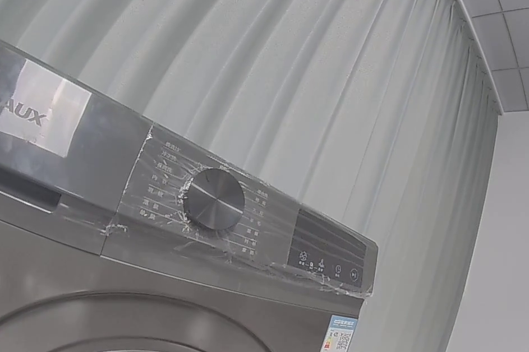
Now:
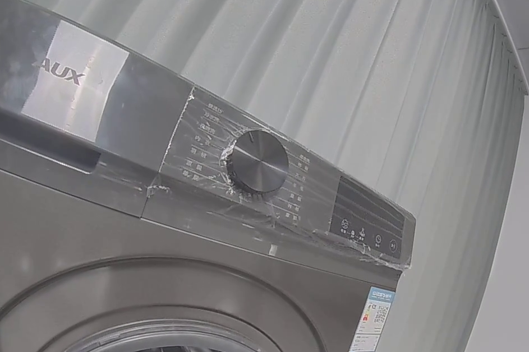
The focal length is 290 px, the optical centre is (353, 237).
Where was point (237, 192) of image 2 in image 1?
[193, 229]
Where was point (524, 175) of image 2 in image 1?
[496, 194]
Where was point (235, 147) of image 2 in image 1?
[192, 185]
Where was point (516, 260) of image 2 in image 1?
[490, 277]
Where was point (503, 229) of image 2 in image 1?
[476, 247]
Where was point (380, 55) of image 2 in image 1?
[354, 77]
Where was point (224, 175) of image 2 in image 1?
[180, 213]
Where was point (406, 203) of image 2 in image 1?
[374, 227]
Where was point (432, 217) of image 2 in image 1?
[404, 237]
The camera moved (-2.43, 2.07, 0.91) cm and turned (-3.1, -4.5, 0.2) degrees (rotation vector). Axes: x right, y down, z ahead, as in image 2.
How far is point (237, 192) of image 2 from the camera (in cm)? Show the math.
Match in image 1: (193, 229)
Lens distortion: too large to triangulate
Depth by eye ≈ 25.7 cm
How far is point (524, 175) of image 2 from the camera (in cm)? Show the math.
Match in image 1: (496, 194)
Lens distortion: too large to triangulate
Depth by eye ≈ 237.1 cm
